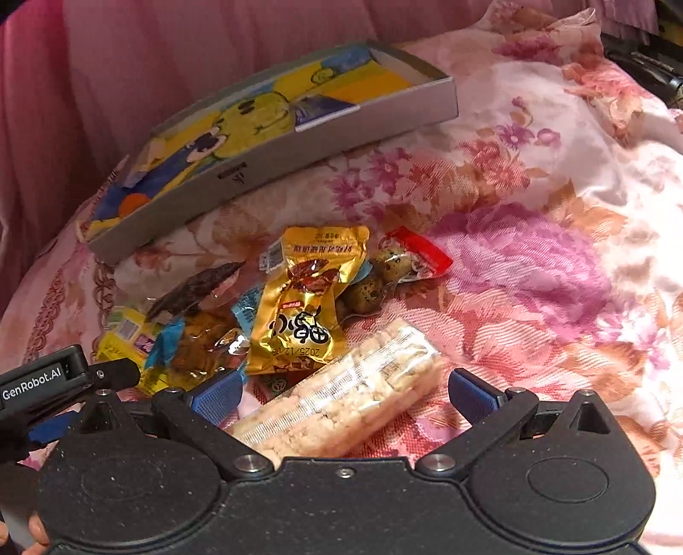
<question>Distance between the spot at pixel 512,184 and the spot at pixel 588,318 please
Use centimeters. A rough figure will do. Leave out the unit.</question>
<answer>12</answer>
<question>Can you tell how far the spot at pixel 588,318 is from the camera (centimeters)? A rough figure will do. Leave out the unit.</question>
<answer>16</answer>
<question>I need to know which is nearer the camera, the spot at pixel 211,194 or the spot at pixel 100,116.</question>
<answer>spot at pixel 211,194</answer>
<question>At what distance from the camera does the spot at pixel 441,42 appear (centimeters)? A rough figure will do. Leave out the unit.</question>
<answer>30</answer>
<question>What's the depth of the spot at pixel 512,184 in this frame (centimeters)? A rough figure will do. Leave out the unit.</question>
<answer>21</answer>
